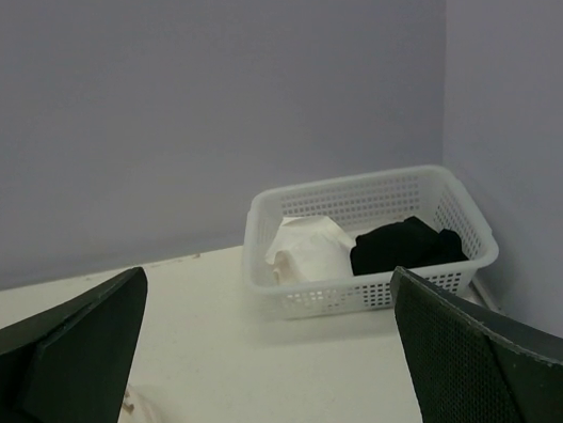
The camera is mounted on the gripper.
Depth of the point at [192, 38] from the viewer? Roughly is fine. Use a full sentence.
The depth of the point at [192, 38] is 64 centimetres.

From where the camera stands, is the point at [242, 334] or the point at [536, 155] closer? Use a full sentence.
Of the point at [242, 334] and the point at [536, 155], the camera is closer to the point at [536, 155].

I need the actual distance from the point at [515, 202] to the point at [192, 38], not the on-screen one. Roughly is fine. Use a full sentence.
From the point at [515, 202] to the point at [192, 38] it is 52 centimetres.

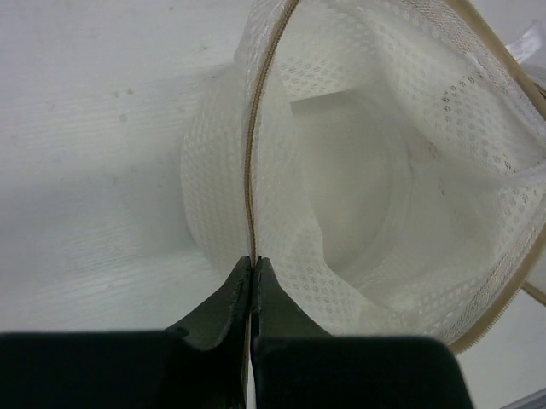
Depth of the point at [31, 149] from the viewer? Roughly is fine. Use a full sentence.
The depth of the point at [31, 149] is 19 centimetres.

From where the camera stands, is the point at [275, 315] or the point at [130, 219] closer? Use a full sentence.
Of the point at [275, 315] and the point at [130, 219], the camera is closer to the point at [275, 315].

I need the actual distance from the point at [31, 149] to the point at [205, 158], not the on-screen one. Roughly is fine. Use a full sentence.
From the point at [31, 149] to the point at [205, 158] it is 10 centimetres.

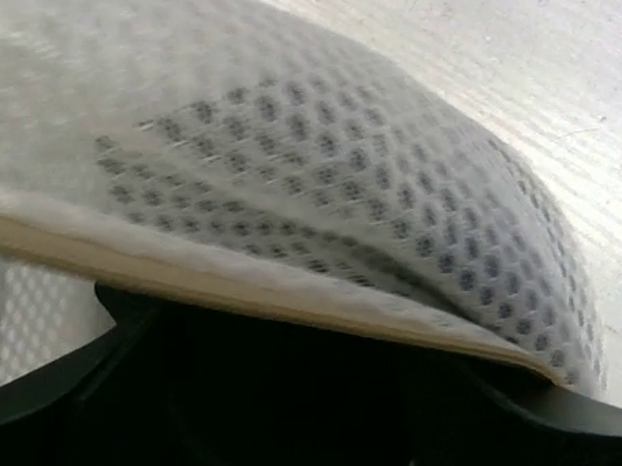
Depth of the point at [413, 78] from the viewer? Roughly is fine. Use a full sentence.
The depth of the point at [413, 78] is 15 centimetres.

From where the camera stands, is the point at [436, 375] or the point at [449, 93] closer? Use a full sentence.
Of the point at [436, 375] and the point at [449, 93], the camera is closer to the point at [436, 375].

I need the actual distance from the point at [589, 265] to the point at [436, 375], not the on-screen one. Roughly is fine. Use a full sentence.
From the point at [589, 265] to the point at [436, 375] it is 7 centimetres.

